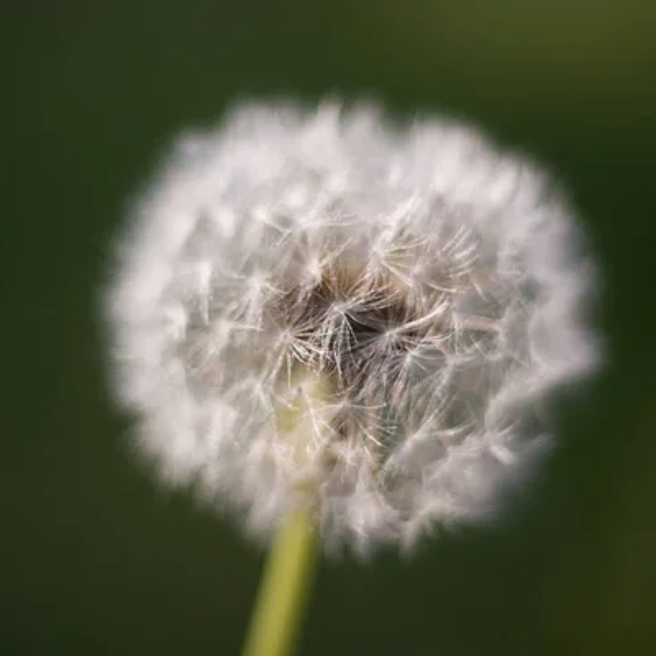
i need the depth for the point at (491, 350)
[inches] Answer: 5.3 inches
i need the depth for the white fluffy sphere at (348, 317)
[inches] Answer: 5.1 inches
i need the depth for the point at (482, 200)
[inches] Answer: 5.4 inches
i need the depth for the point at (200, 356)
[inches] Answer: 5.4 inches
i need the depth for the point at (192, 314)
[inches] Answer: 5.5 inches
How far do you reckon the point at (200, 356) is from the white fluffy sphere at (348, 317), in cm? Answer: 1.6 centimeters
